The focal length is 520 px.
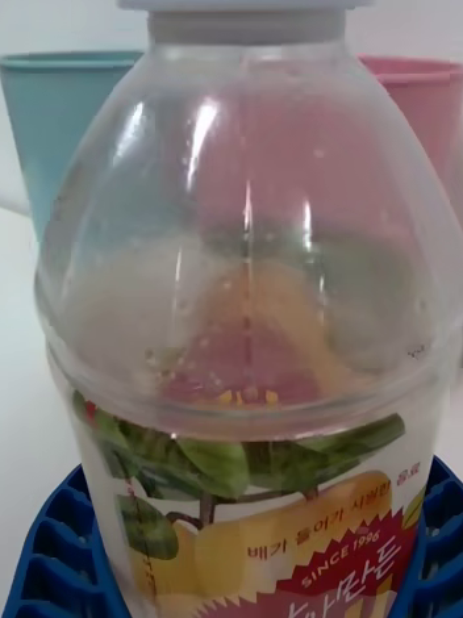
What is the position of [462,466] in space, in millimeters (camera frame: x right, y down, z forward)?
(142, 96, 313)

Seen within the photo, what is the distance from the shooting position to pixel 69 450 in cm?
33.7

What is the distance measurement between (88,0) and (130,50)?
0.07 metres

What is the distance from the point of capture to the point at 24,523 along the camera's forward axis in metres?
0.29

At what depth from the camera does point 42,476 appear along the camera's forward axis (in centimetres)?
32.0

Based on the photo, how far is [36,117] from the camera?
32.5 centimetres

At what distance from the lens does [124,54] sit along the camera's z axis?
0.44 metres

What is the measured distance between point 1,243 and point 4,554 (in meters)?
0.45

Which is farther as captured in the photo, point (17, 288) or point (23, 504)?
point (17, 288)

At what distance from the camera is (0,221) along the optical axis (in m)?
0.72

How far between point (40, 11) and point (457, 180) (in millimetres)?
470

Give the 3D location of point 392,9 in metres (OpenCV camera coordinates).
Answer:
(0.108, -0.201, 0.332)

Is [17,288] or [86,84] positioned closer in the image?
[86,84]

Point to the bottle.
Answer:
(254, 259)

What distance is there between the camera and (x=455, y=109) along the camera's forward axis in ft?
0.82

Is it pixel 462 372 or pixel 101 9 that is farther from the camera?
pixel 101 9

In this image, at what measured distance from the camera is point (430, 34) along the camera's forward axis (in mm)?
324

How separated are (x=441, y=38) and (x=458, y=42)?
0.038 feet
